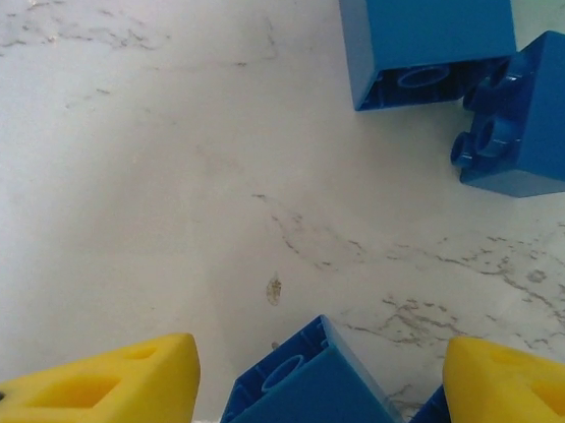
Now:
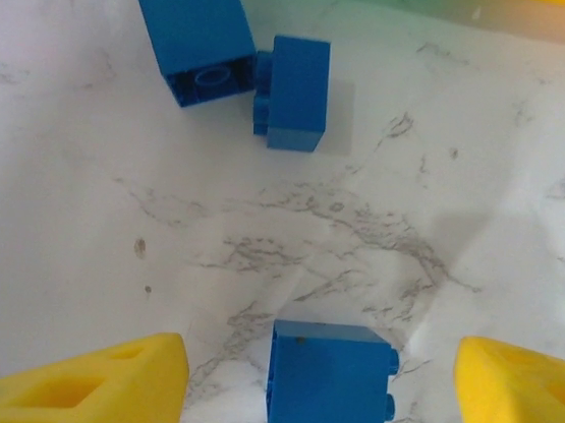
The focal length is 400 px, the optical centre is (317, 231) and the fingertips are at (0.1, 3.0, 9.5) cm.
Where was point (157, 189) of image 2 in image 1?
[307, 216]
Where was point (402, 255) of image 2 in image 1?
out of view
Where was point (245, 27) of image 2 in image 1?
[510, 19]
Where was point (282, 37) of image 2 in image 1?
[556, 34]
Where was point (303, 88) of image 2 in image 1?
out of view
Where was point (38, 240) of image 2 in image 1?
[149, 260]
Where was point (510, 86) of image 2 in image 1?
out of view
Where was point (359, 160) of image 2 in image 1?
out of view
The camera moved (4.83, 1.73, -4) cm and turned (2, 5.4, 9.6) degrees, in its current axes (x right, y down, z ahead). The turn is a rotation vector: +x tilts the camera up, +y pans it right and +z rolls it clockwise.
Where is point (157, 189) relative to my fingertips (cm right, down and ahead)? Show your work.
In image 1: (307, 216)
Lens distortion: small
Corrected for the turn = (307, 216) rotated by (-2, -5.4, -9.6) degrees = (268, 235)
Disparity in x = 268 − 157 = 111 px
Pixels from centre = 268 − 317 = -49 px
Depth = (focal length × move right − pixels from centre × move ahead) / disparity = (400 × 4.83 − (-49) × (-4)) / 111 = (1932 − 196) / 111 = 1736 / 111 = 15.6 cm
Right of the camera = (x − centre x) × depth / focal length = (157 − 317) × 15.6 / 400 = -6.2 cm
Down from the camera = (y − centre y) × depth / focal length = (189 − 231) × 15.6 / 400 = -1.6 cm
Offset = (right, down, depth) − fingertips = (-6.2, -1.6, 15.6) − (0.1, 3.0, 9.5) = (-6.3, -4.6, 6.1) cm
Between the fingers? no
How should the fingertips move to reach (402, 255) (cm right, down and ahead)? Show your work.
In image 1: out of view, so can't triangulate
Depth by eye ≈ 16.8 cm
Right of the camera = (x − centre x) × depth / focal length = (402 − 317) × 16.8 / 400 = 3.6 cm
Down from the camera = (y − centre y) × depth / focal length = (255 − 231) × 16.8 / 400 = 1.0 cm
Offset = (right, down, depth) − fingertips = (3.6, 1.0, 16.8) − (0.1, 3.0, 9.5) = (3.5, -2.0, 7.3) cm
Between the fingers? no
